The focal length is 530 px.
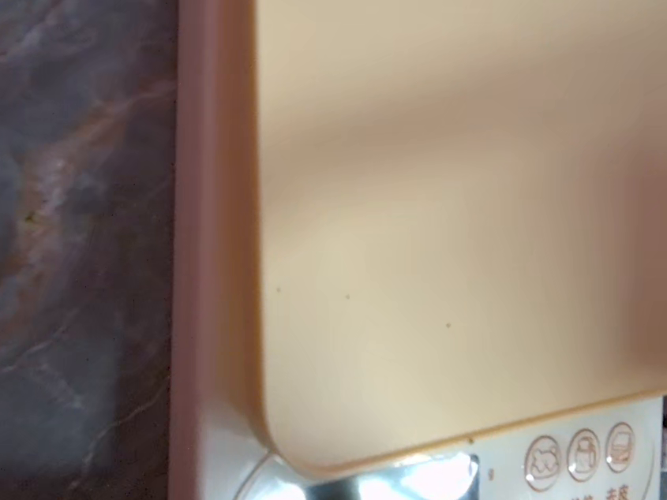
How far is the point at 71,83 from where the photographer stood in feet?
0.310

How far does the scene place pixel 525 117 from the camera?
4.33 inches

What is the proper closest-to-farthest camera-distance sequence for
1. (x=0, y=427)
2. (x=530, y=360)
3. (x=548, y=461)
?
(x=0, y=427)
(x=530, y=360)
(x=548, y=461)

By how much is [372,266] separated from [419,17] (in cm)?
4.3

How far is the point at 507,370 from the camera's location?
0.347ft

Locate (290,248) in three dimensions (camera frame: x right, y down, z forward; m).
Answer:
(-0.007, 0.000, 0.086)

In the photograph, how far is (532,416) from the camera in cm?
10.8

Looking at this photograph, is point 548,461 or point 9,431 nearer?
point 9,431

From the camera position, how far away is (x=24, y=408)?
90mm

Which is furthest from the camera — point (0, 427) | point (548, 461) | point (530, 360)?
point (548, 461)

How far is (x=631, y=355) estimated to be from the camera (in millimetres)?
123

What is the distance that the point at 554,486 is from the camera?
5.17 inches

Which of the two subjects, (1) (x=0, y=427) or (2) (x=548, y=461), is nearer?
(1) (x=0, y=427)

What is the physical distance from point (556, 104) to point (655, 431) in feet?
0.310

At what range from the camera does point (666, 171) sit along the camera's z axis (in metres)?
0.129

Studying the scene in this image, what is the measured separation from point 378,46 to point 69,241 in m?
0.064

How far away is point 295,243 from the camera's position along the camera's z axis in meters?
0.086

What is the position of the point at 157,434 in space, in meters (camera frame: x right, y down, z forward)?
(-0.035, 0.034, 0.102)

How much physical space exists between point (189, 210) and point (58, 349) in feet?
0.108

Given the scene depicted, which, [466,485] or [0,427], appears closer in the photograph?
[0,427]

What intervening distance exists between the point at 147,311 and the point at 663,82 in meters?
0.125

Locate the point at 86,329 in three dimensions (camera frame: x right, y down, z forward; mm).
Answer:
(-46, 14, 95)

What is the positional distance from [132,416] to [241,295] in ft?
0.110
